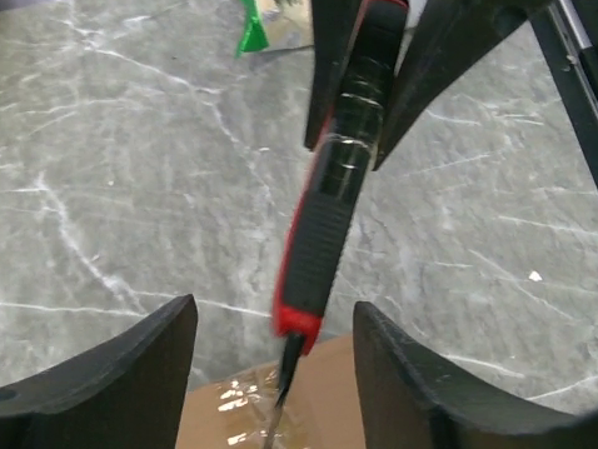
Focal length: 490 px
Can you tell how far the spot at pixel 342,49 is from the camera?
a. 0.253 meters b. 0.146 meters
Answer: b
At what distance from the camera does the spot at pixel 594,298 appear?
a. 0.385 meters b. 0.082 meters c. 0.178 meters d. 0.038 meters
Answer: a
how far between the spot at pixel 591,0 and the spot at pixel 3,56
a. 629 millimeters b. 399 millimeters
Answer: a
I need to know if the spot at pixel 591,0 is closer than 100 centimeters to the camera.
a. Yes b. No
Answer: a
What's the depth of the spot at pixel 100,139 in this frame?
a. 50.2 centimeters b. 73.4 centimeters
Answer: a
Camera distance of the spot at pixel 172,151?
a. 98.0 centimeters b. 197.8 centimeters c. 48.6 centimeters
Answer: c
